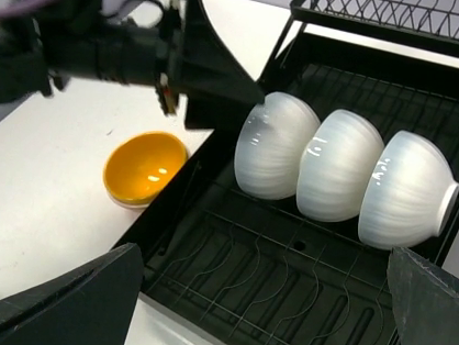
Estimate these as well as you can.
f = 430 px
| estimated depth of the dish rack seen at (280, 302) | 0.465 metres |
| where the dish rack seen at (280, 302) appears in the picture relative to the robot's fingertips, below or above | below |
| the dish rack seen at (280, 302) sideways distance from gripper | right: 0.008 metres |
